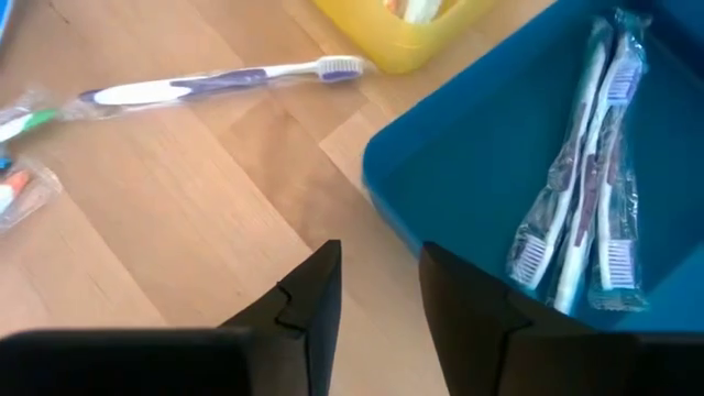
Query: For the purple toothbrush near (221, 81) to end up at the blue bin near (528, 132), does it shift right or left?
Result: right
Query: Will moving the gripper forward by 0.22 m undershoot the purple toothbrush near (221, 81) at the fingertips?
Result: nope
